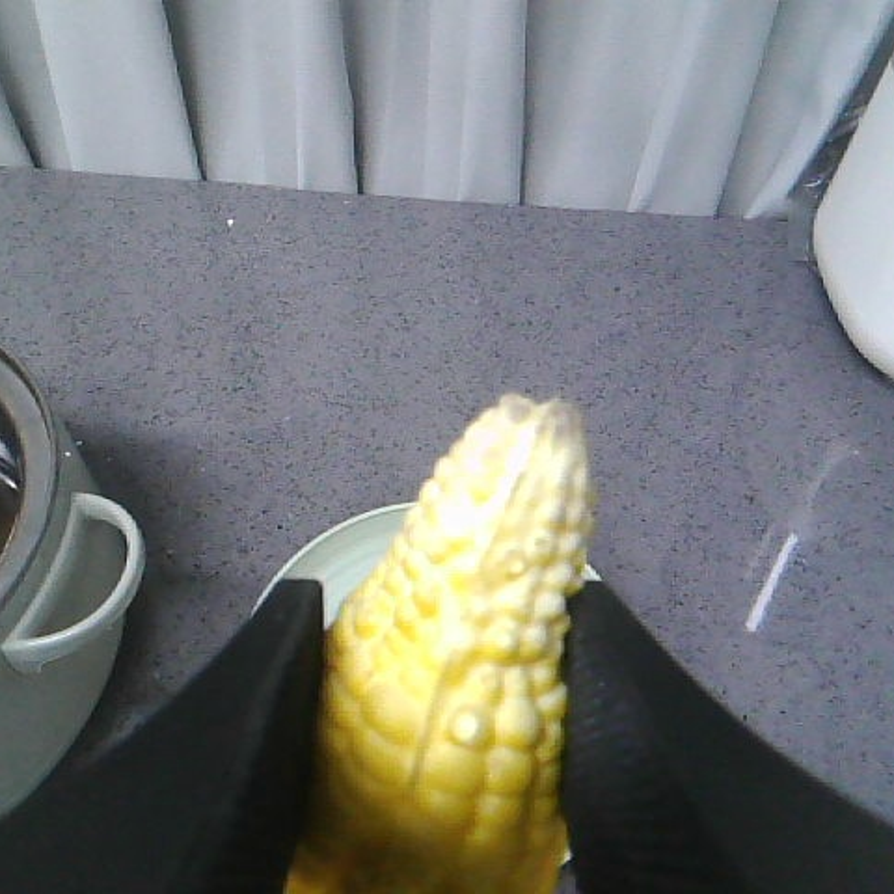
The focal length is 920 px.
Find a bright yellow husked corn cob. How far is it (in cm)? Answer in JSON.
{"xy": [442, 703], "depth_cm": 10.4}
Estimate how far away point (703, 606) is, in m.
0.508
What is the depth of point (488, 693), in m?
0.104
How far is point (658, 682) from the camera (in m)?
0.090
